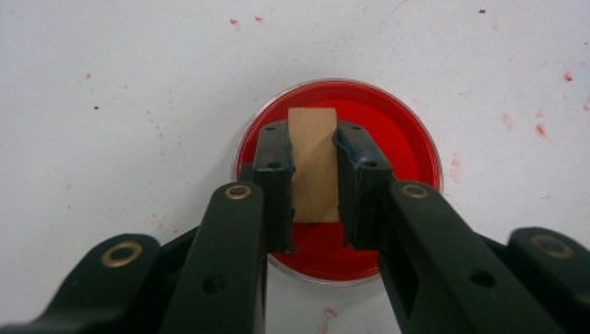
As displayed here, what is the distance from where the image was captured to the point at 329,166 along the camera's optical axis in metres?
0.103

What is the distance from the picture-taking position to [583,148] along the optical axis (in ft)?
0.424

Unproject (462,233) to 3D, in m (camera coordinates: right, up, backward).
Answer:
(0.035, -0.014, -0.064)

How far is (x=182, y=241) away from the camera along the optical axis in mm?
73

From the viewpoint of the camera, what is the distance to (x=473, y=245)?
0.198 ft

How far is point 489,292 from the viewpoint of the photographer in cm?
5.0

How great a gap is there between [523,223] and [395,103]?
0.073m

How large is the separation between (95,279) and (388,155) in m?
0.098

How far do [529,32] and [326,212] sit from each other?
132 mm

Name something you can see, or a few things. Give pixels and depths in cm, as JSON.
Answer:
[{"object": "small wooden block", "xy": [313, 163], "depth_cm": 10.3}]

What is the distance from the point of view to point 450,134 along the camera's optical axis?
0.131 metres

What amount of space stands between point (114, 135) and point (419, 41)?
0.472 feet

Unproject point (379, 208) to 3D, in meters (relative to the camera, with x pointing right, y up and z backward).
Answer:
(0.023, -0.011, -0.084)

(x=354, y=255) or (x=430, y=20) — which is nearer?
(x=354, y=255)

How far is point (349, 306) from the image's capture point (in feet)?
0.382

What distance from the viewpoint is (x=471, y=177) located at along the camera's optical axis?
12.7 cm

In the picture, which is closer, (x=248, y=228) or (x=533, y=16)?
(x=248, y=228)

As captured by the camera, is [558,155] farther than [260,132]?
Yes
